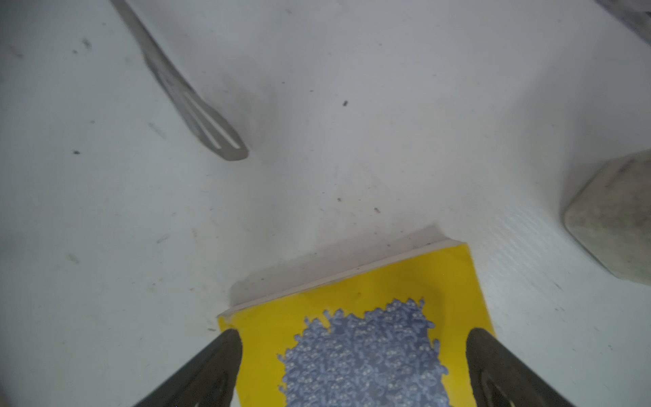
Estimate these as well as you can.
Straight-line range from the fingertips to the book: 25 mm.
